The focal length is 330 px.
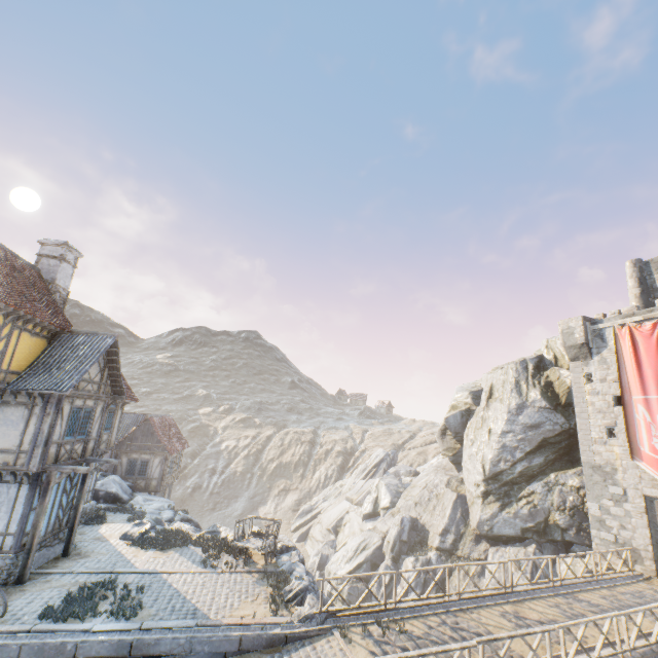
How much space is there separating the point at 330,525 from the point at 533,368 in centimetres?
2930

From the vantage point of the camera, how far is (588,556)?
54.0 feet

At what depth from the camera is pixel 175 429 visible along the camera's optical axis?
33.3 metres

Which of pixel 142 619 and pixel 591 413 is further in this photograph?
pixel 591 413

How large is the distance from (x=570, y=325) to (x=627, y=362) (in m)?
4.04

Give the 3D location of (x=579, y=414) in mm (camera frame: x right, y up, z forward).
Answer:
(16491, -5655, 21672)

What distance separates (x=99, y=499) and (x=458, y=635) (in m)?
23.0

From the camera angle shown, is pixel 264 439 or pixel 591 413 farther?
pixel 264 439

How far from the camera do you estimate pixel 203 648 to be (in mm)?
10031

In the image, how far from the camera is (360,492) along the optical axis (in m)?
43.1

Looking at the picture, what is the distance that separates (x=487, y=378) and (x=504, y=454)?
993cm

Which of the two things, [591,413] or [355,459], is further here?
[355,459]

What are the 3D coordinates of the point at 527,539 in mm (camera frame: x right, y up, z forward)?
(14635, -15467, 24203)

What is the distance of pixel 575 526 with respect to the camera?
21938 mm

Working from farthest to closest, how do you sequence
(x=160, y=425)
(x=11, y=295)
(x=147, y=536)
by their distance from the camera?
(x=160, y=425) → (x=147, y=536) → (x=11, y=295)

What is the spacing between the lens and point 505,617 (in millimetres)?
12367

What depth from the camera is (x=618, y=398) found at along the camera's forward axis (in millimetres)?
21031

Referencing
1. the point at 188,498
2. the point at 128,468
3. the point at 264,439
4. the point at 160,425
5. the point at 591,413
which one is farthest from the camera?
the point at 264,439

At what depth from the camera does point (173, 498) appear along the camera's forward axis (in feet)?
156

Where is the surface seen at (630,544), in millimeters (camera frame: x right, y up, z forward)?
(16681, -11907, 18188)

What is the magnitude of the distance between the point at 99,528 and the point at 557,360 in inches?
1346

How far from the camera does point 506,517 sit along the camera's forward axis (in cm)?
2483

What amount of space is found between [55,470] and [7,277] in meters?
8.06
